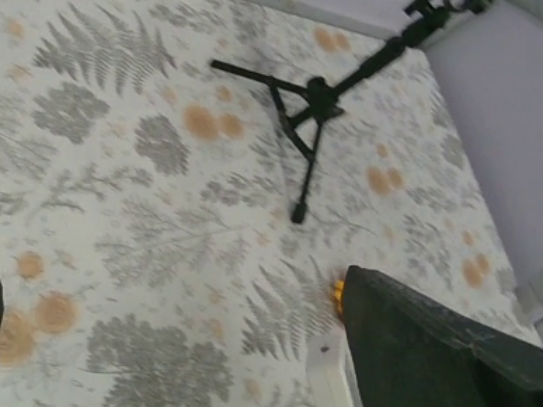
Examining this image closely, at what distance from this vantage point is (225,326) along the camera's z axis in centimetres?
51.0

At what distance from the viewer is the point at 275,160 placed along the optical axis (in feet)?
2.11

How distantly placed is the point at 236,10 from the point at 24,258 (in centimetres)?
41.9

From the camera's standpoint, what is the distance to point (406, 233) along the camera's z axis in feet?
2.47

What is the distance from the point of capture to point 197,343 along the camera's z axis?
0.48m

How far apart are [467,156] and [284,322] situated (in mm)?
518

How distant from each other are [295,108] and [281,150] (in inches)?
2.20

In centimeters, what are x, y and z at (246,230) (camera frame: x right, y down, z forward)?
(-2.6, 2.6, 57.4)

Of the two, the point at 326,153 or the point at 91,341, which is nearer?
the point at 91,341

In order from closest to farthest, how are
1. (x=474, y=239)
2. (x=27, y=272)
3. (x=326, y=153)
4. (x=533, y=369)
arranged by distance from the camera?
1. (x=533, y=369)
2. (x=27, y=272)
3. (x=326, y=153)
4. (x=474, y=239)

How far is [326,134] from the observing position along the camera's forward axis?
72.5cm

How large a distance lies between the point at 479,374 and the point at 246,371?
0.43 metres

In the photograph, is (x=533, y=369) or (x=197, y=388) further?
(x=197, y=388)

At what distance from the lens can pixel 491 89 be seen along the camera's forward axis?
3.111 ft

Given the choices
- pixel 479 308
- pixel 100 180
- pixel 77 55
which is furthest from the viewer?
pixel 479 308

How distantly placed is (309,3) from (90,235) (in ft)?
1.69

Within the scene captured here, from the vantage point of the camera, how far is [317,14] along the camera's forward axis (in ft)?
2.75

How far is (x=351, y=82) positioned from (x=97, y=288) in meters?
0.32

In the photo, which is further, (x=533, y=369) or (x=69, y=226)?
(x=69, y=226)

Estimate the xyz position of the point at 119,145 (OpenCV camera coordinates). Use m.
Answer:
(-0.132, -0.050, 0.510)

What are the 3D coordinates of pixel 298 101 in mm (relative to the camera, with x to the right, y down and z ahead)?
(27, -114, 690)

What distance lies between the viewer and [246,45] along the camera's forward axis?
0.69 m

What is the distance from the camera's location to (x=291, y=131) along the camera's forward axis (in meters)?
0.65
